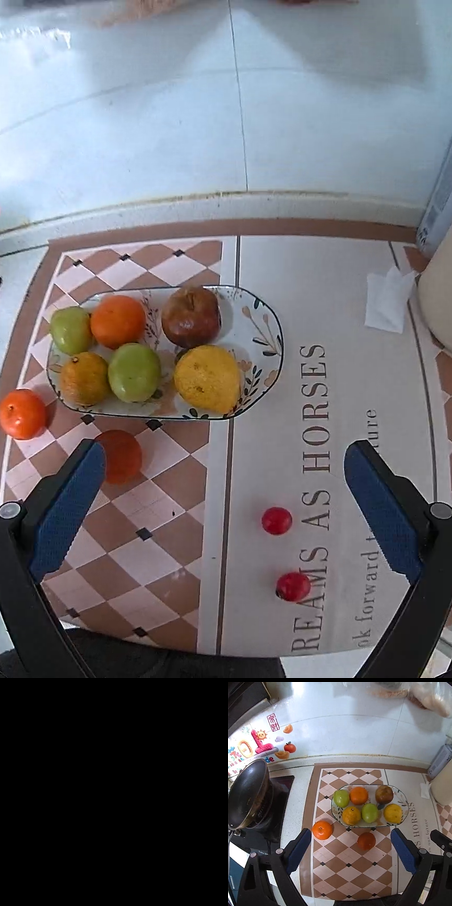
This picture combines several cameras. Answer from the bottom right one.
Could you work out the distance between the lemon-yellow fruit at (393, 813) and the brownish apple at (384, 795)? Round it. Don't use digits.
Seven centimetres
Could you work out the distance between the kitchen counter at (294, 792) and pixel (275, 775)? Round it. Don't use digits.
Twenty centimetres
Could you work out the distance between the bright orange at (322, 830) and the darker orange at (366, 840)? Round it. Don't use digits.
Thirteen centimetres
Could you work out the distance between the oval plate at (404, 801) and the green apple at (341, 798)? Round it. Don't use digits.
Twenty-four centimetres
